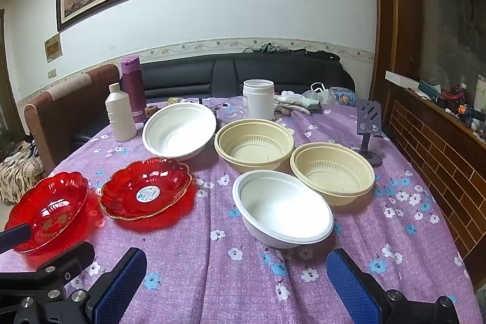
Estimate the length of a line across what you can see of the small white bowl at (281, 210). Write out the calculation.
Actual span: about 12.6 cm
Opposite edges: (235, 179), (322, 241)
Apparent span = sqrt((322 - 235)^2 + (241 - 179)^2) = 107 px
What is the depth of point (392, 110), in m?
1.077
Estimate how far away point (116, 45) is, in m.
1.462
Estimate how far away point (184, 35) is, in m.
1.438
